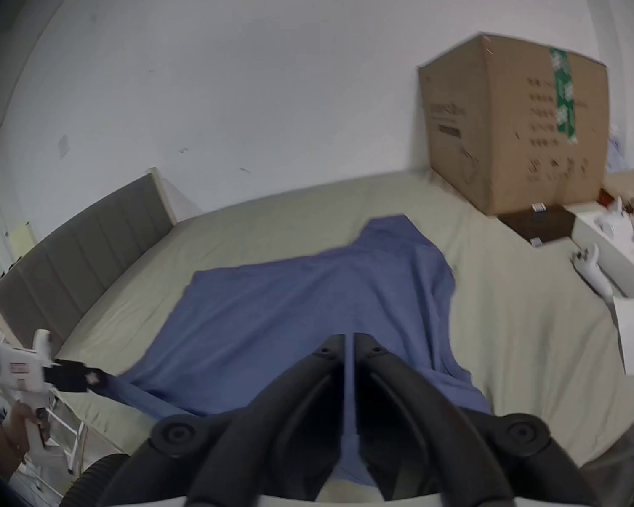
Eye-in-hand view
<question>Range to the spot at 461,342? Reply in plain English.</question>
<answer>Maybe 11.3 inches.</answer>
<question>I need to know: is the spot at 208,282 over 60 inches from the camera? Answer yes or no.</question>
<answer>no</answer>
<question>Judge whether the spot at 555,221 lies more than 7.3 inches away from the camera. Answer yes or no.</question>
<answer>yes</answer>
